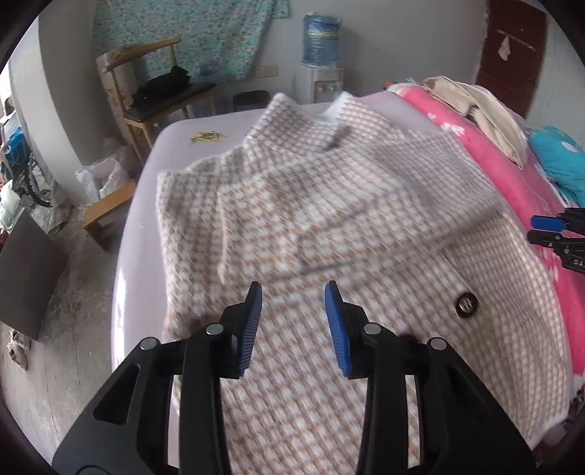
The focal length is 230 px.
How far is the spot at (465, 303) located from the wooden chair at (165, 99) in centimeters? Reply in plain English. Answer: Just about 117.7 cm.
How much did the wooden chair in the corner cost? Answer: I can't tell what the chair cost from a photo.
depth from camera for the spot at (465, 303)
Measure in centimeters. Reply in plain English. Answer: 15.6 cm, roughly.
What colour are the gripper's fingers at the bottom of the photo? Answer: The gripper's fingers are black.
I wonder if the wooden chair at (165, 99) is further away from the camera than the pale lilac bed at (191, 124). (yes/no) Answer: yes
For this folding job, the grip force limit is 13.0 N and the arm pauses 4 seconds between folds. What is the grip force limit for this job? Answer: 13.0 N
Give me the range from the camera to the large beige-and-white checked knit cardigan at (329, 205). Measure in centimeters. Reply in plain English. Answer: That's 21.1 cm.
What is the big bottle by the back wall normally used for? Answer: It is normally used for holding and supplying drinking water.
